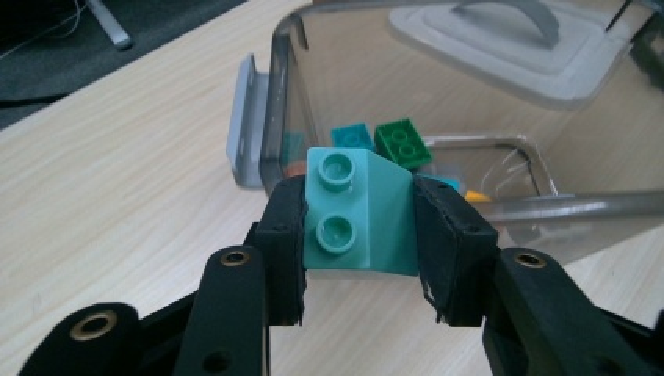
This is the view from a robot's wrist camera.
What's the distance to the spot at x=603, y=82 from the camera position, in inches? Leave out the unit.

12.2

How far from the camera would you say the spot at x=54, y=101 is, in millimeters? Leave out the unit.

1298

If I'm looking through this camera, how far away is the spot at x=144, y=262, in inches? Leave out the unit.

10.7

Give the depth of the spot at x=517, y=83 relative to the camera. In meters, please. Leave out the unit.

0.338

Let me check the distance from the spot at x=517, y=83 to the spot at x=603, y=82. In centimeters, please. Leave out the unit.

7.1

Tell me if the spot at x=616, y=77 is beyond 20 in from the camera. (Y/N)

N.

